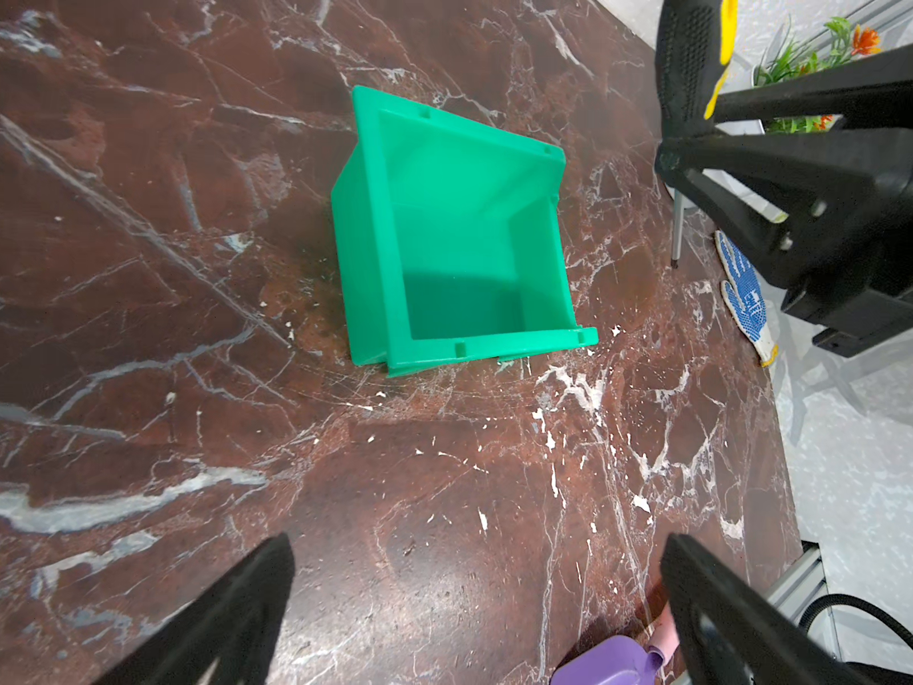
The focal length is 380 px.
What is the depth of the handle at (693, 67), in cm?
12.8
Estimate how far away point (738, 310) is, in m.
0.569
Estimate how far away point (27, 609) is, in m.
0.142
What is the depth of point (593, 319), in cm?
37.1
